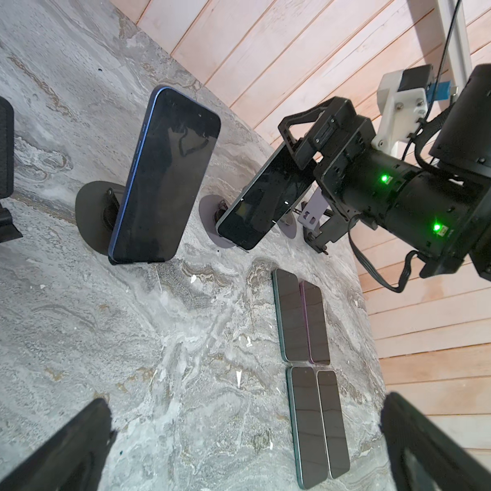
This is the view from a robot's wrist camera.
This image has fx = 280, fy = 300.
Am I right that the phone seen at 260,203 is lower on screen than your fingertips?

No.

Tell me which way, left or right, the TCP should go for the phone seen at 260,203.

Right.

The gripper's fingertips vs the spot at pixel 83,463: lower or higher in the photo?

Higher.

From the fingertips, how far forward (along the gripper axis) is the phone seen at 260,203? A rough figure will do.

~259 mm.

